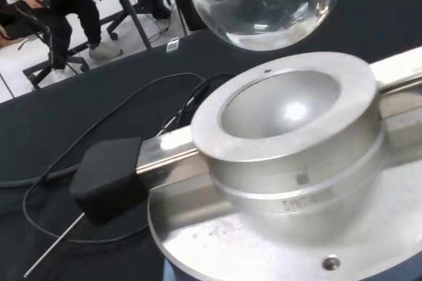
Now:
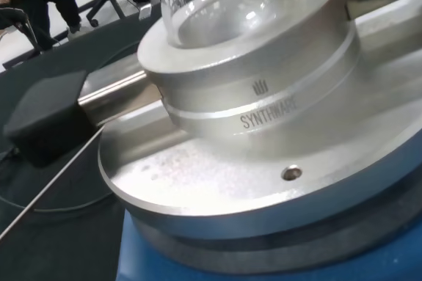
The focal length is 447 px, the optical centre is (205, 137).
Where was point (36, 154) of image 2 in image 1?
[96, 214]
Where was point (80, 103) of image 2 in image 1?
[138, 171]
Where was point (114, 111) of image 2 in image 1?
[166, 179]
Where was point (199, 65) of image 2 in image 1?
[251, 156]
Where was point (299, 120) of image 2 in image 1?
[335, 208]
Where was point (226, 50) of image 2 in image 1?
[275, 145]
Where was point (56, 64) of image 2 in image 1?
[86, 90]
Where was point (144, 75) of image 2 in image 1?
[197, 152]
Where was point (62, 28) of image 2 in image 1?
[81, 40]
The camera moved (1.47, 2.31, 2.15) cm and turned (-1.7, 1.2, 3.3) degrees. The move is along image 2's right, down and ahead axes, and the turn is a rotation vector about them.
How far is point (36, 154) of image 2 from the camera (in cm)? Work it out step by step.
Match in image 1: (96, 214)
Lens distortion: small
Without the rotation = (96, 214) rotated by (1.7, -1.2, -3.3) degrees = (91, 207)
Disparity in x = 91 - 36 = 55 px
Pixels from centre = 91 - 205 = -114 px
Depth = (focal length * move right - pixels from centre * move ahead) / disparity = (447 * 1.47 - (-114) * 2.15) / 55 = (657.09 - (-245.1)) / 55 = 902.19 / 55 = 16.4 cm
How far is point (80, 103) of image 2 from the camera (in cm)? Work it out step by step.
Match in image 1: (138, 171)
Lens distortion: small
Without the rotation = (138, 171) rotated by (1.7, -1.2, -3.3) degrees = (130, 162)
Disparity in y = 162 - 103 = 59 px
Pixels from centre = 162 - 137 = 25 px
Depth = (focal length * move down - pixels from centre * move ahead) / disparity = (447 * 2.31 - 25 * 2.15) / 59 = (1032.57 - 53.75) / 59 = 978.82 / 59 = 16.6 cm
